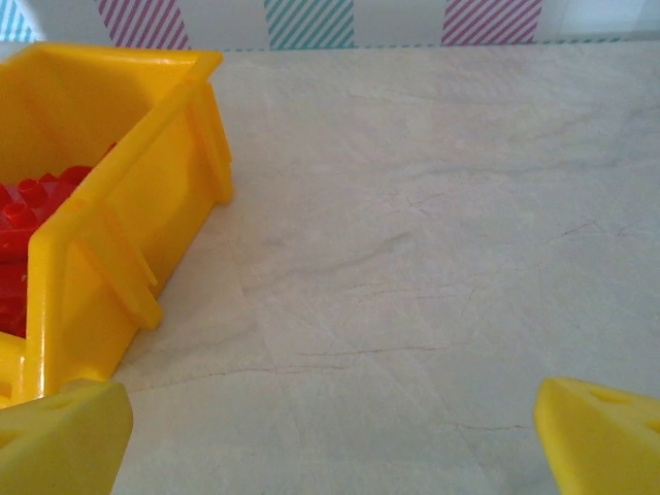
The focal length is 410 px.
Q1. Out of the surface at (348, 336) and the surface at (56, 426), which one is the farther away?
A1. the surface at (348, 336)

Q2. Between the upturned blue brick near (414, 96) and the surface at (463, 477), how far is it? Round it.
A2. I can't see the upturned blue brick here.

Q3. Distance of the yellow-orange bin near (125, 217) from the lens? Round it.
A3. 6 inches

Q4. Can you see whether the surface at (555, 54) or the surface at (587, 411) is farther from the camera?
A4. the surface at (555, 54)

